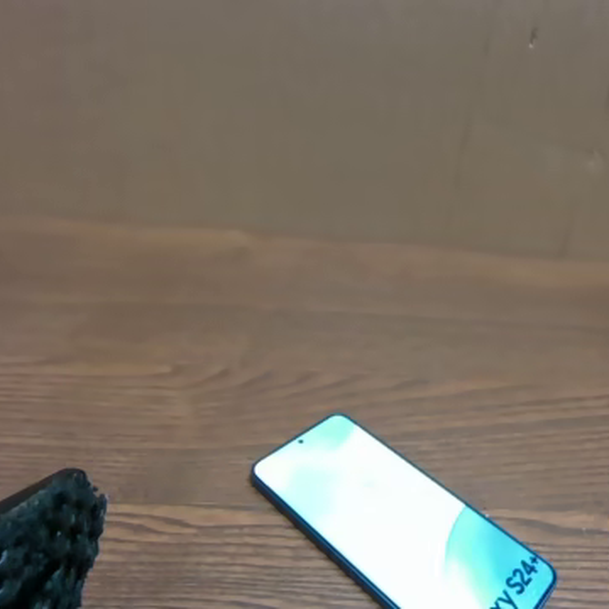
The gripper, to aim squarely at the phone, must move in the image down.
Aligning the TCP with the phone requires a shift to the right.
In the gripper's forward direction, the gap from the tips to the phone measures 119 millimeters.
